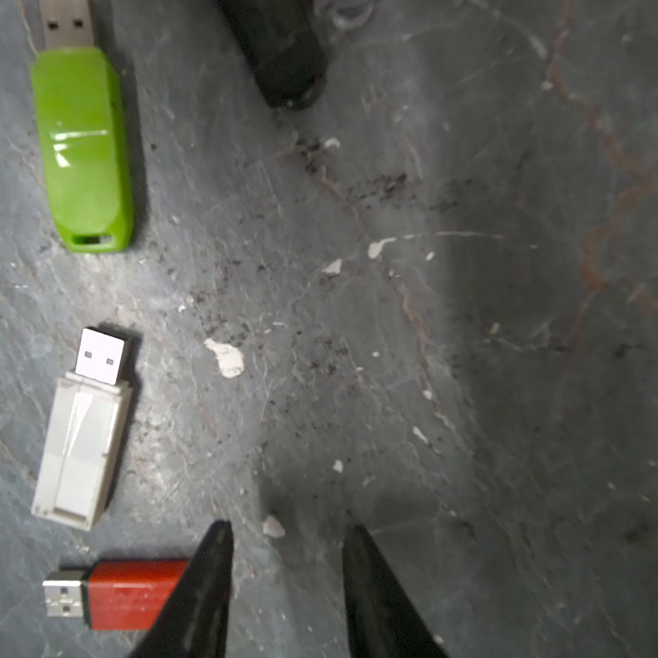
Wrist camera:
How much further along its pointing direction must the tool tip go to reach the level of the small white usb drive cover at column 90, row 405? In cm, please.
That'd be 1.9 centimeters.

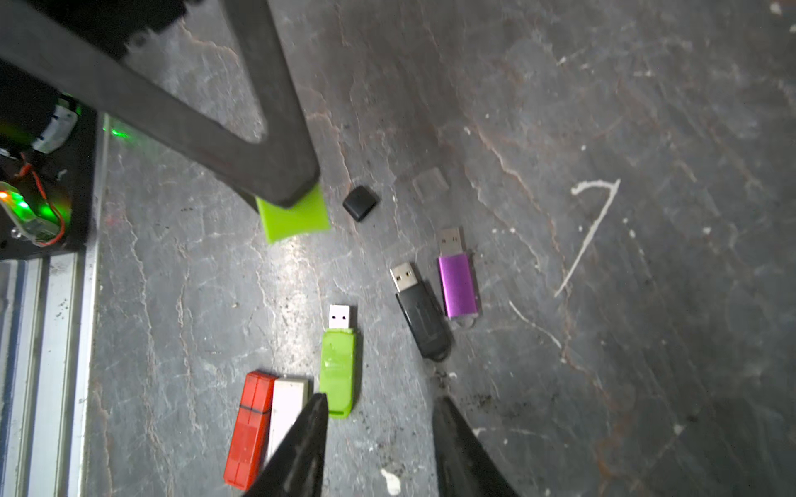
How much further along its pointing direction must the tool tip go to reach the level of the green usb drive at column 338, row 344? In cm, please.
That'd be 5.5 centimeters.

